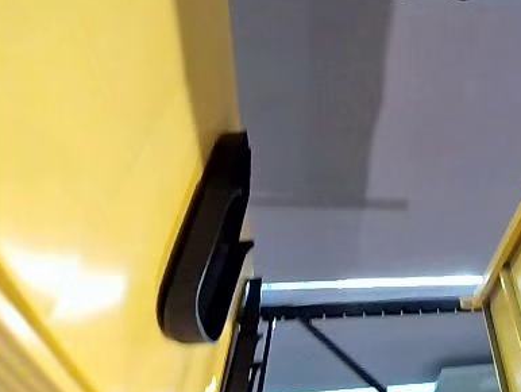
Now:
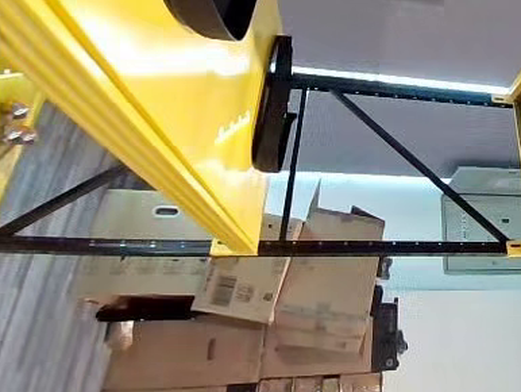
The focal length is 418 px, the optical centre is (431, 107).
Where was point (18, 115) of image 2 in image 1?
out of view
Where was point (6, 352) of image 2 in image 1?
out of view
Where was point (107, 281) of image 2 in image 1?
out of view
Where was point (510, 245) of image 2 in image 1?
out of view
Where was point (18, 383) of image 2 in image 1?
out of view
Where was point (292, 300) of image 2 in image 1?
out of view
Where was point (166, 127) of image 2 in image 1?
out of view
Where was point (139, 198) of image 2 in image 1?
out of view
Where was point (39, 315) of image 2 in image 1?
out of view
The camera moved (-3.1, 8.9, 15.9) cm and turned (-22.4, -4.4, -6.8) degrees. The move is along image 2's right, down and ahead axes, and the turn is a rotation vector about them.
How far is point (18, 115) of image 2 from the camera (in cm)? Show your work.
In image 1: out of view, so can't triangulate
Depth ≈ 74.2 cm
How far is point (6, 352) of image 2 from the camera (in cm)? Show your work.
In image 1: out of view, so can't triangulate
Depth ≈ 100.5 cm
